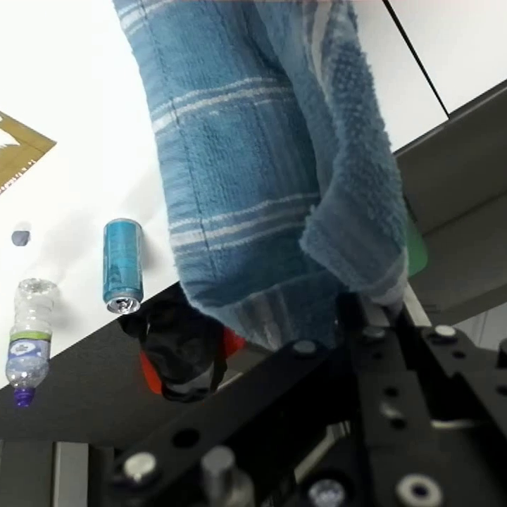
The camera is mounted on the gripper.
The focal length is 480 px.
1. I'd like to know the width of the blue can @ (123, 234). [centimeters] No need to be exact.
A gripper closing on the blue can @ (123, 234) needs an opening of about 6 cm.
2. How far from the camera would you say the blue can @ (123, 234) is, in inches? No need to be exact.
The blue can @ (123, 234) appears at a camera distance of 34 in.
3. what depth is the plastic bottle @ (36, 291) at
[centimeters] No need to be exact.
The plastic bottle @ (36, 291) lies at roughly 98 cm from the camera.
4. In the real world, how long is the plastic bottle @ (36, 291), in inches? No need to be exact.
The longest visible dimension of the plastic bottle @ (36, 291) is 10 in.
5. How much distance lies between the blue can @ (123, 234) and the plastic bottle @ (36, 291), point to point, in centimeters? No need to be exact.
A straight line from the blue can @ (123, 234) to the plastic bottle @ (36, 291) would be 27 cm long.
